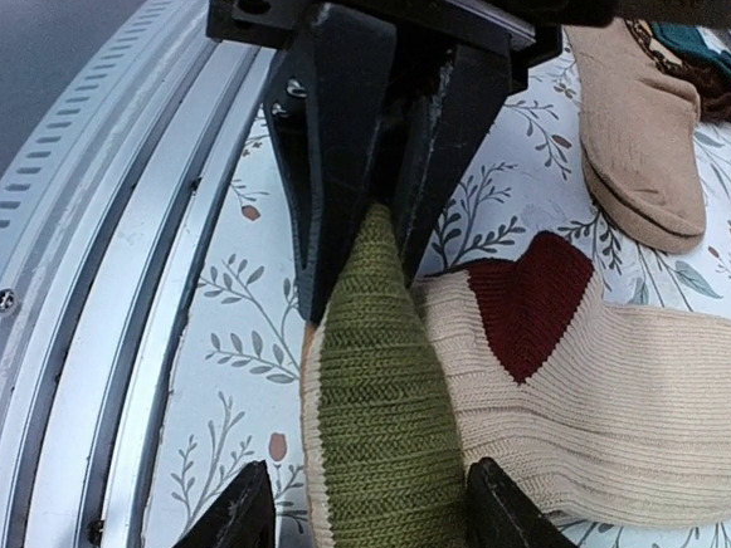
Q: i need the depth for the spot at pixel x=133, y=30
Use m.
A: Approx. 0.233m
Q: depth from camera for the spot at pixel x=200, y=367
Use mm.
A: Approx. 128mm
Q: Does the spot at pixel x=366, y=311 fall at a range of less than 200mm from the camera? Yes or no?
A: Yes
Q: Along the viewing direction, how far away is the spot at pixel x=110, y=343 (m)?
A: Approx. 0.128m
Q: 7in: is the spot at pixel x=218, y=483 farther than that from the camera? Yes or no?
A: No
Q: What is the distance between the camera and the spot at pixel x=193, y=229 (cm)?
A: Approx. 15.4cm
